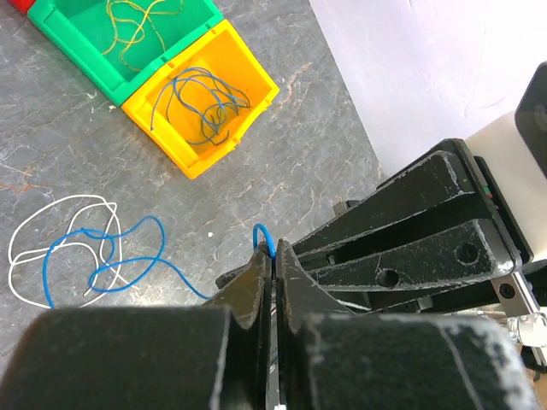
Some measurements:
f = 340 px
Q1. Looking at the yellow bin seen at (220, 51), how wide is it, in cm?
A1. My estimate is 11.8 centimeters.

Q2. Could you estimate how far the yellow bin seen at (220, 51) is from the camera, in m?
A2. Approximately 0.474 meters.

